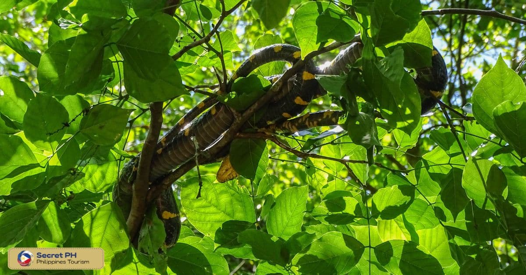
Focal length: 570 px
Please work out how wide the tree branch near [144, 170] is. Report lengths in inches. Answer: 0.7 inches
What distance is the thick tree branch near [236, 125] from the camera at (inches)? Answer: 31.2 inches
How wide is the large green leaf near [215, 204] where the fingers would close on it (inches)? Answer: 3.4 inches
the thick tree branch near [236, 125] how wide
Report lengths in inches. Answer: 0.6 inches
